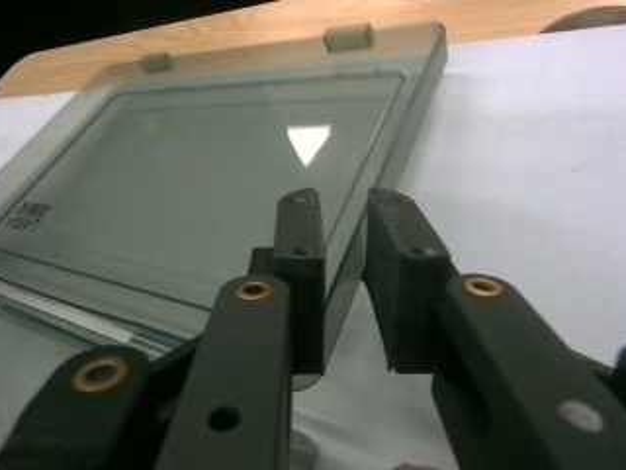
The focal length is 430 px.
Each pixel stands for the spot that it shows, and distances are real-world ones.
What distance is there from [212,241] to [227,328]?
103mm

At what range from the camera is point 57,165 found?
0.246 meters

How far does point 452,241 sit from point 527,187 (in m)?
0.028

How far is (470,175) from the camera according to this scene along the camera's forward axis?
0.455ft

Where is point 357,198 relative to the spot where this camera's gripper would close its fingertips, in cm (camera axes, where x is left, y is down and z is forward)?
(-0.6, -1.8, 2.8)

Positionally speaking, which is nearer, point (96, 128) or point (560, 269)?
point (560, 269)

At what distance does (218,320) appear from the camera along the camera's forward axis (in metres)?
0.064

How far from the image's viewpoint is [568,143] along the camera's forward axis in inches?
5.14

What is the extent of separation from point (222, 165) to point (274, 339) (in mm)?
139

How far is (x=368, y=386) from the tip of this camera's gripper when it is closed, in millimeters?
36

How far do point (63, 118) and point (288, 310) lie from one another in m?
0.287

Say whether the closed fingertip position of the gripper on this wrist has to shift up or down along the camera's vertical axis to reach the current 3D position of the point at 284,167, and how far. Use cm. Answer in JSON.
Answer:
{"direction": "up", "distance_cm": 3.4}

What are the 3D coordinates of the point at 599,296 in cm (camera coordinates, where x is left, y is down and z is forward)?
(-7.1, 1.5, 10.5)

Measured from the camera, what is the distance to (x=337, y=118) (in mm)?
177

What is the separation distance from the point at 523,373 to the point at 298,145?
138mm

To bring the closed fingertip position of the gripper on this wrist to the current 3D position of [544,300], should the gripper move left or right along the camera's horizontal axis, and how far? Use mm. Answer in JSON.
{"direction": "right", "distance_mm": 51}

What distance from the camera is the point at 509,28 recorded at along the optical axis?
0.653 ft

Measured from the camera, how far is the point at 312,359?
80 millimetres

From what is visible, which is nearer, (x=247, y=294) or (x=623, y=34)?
(x=247, y=294)

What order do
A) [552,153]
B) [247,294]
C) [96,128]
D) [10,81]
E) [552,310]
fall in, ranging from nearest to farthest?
[247,294]
[552,310]
[552,153]
[96,128]
[10,81]

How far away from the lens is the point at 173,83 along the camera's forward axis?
0.830 ft

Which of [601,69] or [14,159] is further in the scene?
[14,159]

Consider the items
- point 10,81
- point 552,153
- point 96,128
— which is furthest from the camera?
point 10,81

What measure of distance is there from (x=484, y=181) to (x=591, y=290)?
0.046m

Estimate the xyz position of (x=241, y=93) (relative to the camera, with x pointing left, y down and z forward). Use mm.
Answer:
(37, -73, 218)

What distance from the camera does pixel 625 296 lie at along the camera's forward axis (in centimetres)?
10.3

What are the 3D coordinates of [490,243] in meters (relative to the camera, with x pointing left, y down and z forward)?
(-0.052, 0.003, 0.124)
